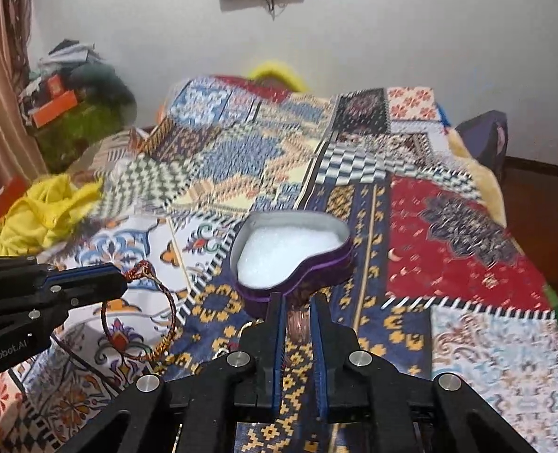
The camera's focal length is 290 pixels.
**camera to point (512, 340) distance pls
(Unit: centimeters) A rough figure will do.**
approx. 14 centimeters

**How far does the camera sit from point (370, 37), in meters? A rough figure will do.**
approx. 1.10 meters

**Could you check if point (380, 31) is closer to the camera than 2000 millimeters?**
yes

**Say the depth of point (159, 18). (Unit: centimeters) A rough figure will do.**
approx. 118 centimeters

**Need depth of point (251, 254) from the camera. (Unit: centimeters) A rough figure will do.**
approx. 23 centimeters

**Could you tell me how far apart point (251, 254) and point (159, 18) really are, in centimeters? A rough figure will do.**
approx. 163 centimeters

